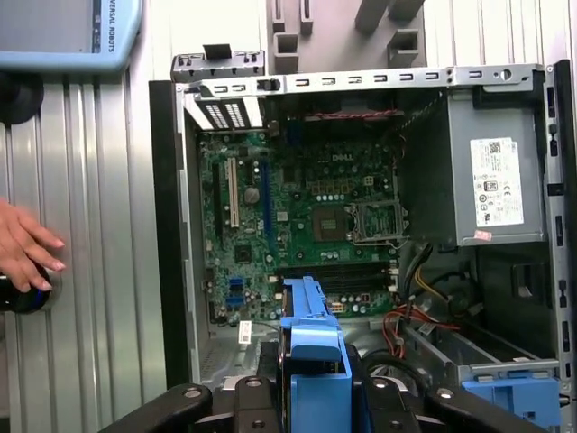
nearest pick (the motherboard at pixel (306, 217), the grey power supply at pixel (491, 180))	the grey power supply
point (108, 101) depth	468 mm
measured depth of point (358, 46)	467 mm
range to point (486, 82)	300 mm
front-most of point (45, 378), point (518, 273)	point (518, 273)
